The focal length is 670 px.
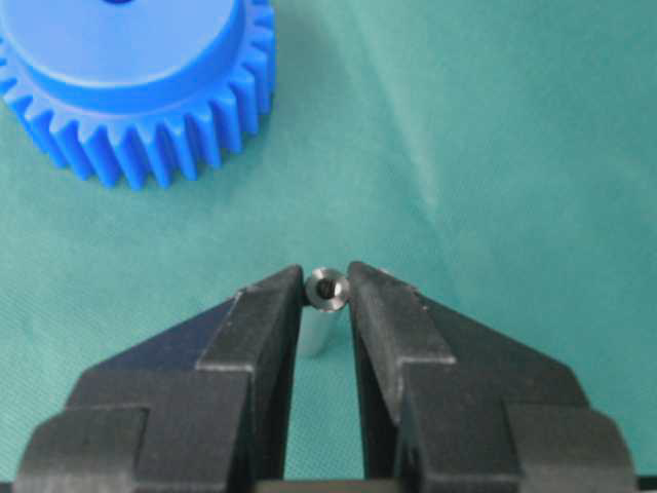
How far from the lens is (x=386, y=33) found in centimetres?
23.7

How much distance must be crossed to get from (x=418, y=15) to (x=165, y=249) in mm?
125

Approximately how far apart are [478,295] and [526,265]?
0.060 ft

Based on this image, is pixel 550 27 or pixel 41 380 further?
pixel 550 27

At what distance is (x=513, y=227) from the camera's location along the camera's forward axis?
0.681 feet

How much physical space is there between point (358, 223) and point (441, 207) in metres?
0.03

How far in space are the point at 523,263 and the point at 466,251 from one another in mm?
17

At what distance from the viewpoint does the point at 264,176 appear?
0.21 meters

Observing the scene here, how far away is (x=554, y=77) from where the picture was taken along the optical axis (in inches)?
9.26

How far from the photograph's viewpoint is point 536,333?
19.3 centimetres

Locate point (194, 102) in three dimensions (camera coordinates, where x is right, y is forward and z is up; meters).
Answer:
(-0.032, 0.167, 0.039)

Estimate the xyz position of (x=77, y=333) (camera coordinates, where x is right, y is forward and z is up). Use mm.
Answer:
(-68, 184, -21)

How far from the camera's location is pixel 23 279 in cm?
19.0

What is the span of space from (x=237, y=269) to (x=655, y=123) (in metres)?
0.15

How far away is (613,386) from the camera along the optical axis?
0.615ft

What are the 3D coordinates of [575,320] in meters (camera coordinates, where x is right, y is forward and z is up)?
(0.073, 0.195, -0.019)

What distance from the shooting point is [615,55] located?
0.783 ft

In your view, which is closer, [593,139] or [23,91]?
[23,91]

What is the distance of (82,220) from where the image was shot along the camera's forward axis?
19.9 cm

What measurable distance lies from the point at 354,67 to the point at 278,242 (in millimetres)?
72
